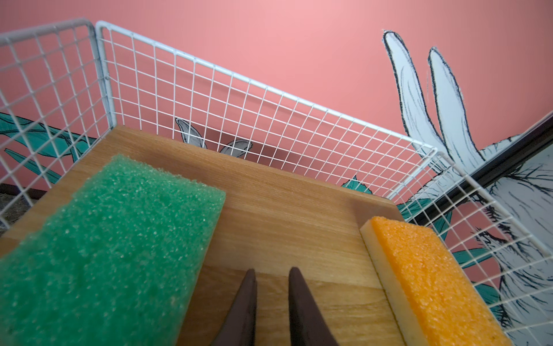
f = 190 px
Which way does the green sponge at pixel 104,248 slide in the picture if it's pulled away from the orange sponge at pixel 431,275, left or right?
Answer:
left
If I pad the canvas so the orange sponge at pixel 431,275 ends up centred, which side needs no padding, left or right?
Answer:
left
